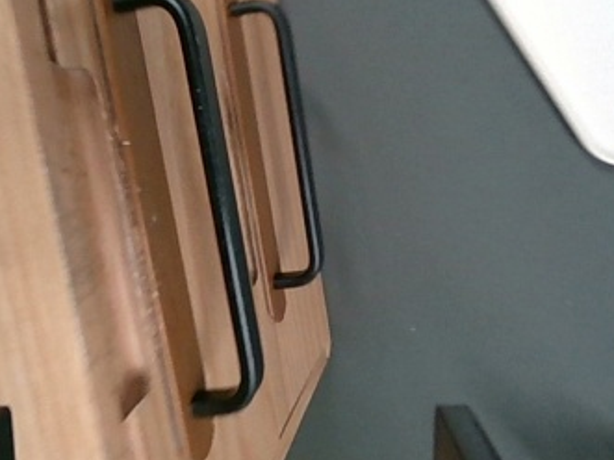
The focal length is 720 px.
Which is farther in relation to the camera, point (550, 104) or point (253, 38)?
point (550, 104)

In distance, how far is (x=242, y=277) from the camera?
26.8 centimetres

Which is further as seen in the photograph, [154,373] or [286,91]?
[286,91]

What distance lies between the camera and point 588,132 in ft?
1.619

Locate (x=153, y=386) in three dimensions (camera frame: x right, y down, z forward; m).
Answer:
(-0.053, 0.054, 0.247)

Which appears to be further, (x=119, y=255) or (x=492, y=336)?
(x=492, y=336)

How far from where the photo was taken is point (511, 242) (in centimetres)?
52.7

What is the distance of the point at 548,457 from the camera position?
56.1 cm

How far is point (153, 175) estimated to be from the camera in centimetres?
26.2

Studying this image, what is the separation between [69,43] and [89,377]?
10.3 cm

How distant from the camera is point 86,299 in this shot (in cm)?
21.2

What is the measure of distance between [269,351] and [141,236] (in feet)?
0.521

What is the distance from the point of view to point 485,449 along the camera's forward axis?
12.5 cm

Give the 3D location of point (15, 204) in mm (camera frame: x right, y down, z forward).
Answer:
(-85, -7, 204)

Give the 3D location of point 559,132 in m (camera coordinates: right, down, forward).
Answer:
(0.173, -0.068, 0.500)

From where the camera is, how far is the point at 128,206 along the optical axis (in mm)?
245

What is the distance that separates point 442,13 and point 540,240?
17.5cm

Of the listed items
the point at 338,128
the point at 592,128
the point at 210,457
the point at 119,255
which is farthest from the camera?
the point at 338,128

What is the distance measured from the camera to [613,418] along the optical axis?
543 millimetres

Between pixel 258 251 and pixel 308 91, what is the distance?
7.56 inches

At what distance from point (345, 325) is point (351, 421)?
0.266 ft

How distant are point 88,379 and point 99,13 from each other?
0.121 m

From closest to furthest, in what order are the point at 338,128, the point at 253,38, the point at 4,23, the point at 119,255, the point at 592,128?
the point at 4,23 < the point at 119,255 < the point at 253,38 < the point at 592,128 < the point at 338,128
